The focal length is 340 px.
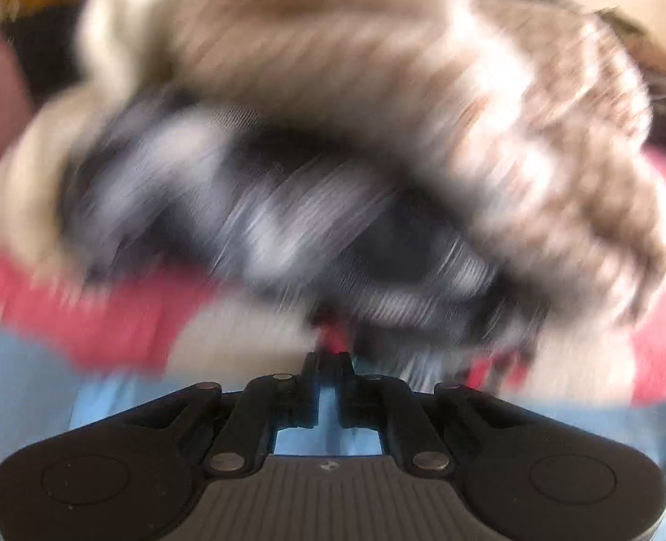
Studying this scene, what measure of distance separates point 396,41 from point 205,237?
0.09 meters

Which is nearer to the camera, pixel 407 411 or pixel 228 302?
pixel 407 411

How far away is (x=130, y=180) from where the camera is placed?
10.9 cm

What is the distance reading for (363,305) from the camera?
0.13 m

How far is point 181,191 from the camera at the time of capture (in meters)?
0.11

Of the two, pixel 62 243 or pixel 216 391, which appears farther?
pixel 62 243

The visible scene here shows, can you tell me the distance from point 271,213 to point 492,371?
115 millimetres

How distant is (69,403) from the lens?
0.443 feet

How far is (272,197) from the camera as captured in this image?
11.2 cm

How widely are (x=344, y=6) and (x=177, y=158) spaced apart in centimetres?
7.8

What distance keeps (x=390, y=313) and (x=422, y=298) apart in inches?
0.54

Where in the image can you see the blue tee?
[327, 400]

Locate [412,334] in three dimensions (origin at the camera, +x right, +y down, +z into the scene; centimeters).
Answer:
(3.2, 2.6, 13.9)

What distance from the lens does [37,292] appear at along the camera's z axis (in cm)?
17.7

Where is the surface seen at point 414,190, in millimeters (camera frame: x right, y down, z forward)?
(27, -26, 111)

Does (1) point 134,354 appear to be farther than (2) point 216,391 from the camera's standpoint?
Yes

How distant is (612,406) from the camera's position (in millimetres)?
122

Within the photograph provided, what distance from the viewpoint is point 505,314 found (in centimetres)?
13.7
